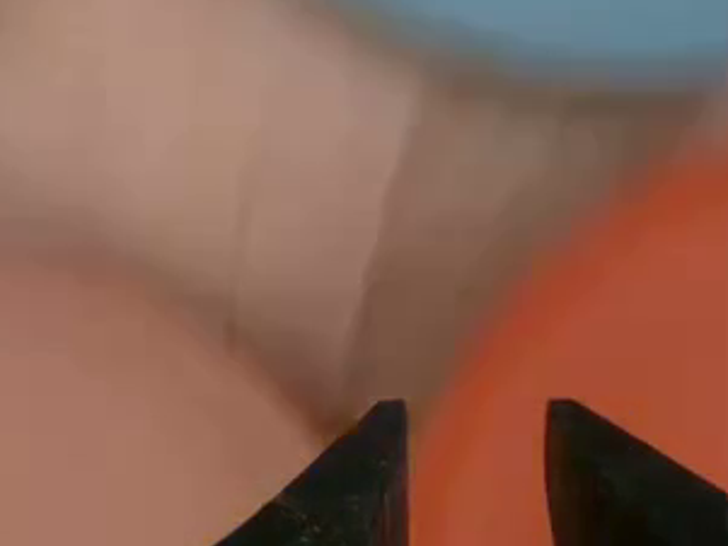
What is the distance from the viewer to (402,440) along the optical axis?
91 millimetres

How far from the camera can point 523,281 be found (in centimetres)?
16.7

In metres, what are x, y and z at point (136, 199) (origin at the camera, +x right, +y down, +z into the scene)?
(-0.045, -0.015, 0.162)

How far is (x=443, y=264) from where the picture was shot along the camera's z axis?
6.53 inches

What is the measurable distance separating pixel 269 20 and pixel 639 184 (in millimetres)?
83

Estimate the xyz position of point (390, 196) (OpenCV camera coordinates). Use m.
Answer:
(0.006, -0.016, 0.164)

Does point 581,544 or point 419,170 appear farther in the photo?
point 419,170

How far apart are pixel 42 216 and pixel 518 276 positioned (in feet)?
0.323

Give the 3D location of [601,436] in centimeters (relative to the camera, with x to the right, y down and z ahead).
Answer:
(2.8, 1.9, 9.0)

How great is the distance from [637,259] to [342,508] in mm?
108

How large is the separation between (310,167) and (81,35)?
0.051m

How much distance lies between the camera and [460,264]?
0.545ft

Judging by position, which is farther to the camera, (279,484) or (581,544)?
(279,484)

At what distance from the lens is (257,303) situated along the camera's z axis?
16.6 centimetres

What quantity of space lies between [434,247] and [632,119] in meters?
0.050

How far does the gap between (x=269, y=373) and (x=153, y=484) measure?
0.113ft

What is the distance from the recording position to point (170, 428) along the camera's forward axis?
168 millimetres

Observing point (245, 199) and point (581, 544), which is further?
point (245, 199)

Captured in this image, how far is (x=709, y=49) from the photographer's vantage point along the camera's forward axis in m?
0.152

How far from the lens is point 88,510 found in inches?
6.64

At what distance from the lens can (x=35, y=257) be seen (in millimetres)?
161
